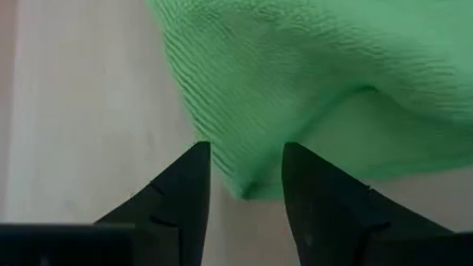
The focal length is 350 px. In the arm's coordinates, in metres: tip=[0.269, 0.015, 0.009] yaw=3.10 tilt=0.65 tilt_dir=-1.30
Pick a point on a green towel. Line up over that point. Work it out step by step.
Green towel: at (356, 15)
Spot straight below the gripper: (255, 164)
Offset right in the image ~ 0.040 m
Offset up in the image ~ 0.051 m
Image right, in the arm's axes = (cos(yaw), sin(yaw)) = (cos(3.10), sin(3.10)) = (-0.999, 0.042)
Image up, in the arm's axes = (-sin(yaw), cos(yaw)) = (-0.042, -0.999)
Move = offset right * image right + offset up * image up = 0.040 * (-0.999, 0.042) + 0.051 * (-0.042, -0.999) = (-0.042, -0.049) m
Goal = tip + move = (0.269, 0.015) + (-0.042, -0.049) = (0.227, -0.034) m
Distance to move = sqrt((-0.042)**2 + (-0.049)**2) = 0.065 m
Lined up to begin with (within 0.02 m)? 0.065 >= 0.02, so no
